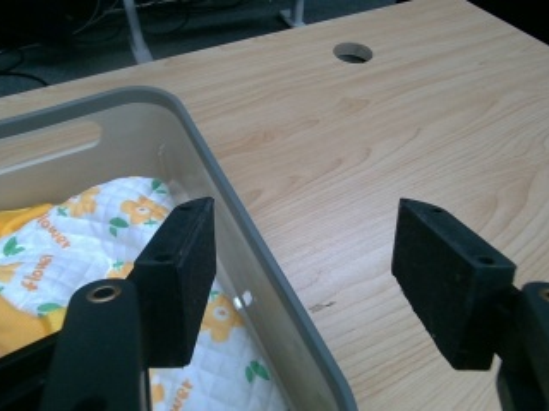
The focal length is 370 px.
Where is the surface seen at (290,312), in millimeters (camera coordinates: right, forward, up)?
(7, 167, -48)

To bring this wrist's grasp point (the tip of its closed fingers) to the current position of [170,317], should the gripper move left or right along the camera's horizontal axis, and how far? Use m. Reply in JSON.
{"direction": "left", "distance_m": 0.028}

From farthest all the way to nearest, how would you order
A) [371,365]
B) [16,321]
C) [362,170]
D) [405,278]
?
[362,170]
[371,365]
[16,321]
[405,278]

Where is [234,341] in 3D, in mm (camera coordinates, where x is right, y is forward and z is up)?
(-23, 209, -77)

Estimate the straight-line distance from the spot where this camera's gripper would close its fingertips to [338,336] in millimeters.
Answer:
160

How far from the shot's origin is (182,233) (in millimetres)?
80

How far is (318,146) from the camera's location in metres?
0.359

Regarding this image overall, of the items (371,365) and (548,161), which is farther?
(548,161)

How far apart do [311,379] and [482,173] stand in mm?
272

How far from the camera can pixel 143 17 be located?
5.859ft

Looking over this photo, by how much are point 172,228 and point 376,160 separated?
297 millimetres

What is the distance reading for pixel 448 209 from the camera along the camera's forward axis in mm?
318

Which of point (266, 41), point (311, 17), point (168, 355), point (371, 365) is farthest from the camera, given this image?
point (311, 17)

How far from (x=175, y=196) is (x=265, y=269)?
141 mm

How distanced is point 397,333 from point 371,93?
0.268 m

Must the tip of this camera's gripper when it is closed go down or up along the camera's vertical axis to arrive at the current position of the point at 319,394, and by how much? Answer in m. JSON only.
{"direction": "down", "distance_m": 0.076}

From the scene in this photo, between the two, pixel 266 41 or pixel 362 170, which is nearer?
pixel 362 170

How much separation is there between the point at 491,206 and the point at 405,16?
0.342 meters

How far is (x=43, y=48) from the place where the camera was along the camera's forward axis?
1.580m

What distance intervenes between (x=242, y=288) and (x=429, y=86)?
33.9 cm

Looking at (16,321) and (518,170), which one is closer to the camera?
(16,321)

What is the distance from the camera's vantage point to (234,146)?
0.354 metres

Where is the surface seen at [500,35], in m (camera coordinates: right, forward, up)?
(0.308, 0.508, 0.233)

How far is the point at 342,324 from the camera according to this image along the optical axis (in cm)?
25.3

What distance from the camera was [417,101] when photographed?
1.343ft

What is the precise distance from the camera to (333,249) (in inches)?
11.38

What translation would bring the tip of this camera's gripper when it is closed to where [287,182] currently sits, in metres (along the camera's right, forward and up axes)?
(0.003, 0.216, 0.028)
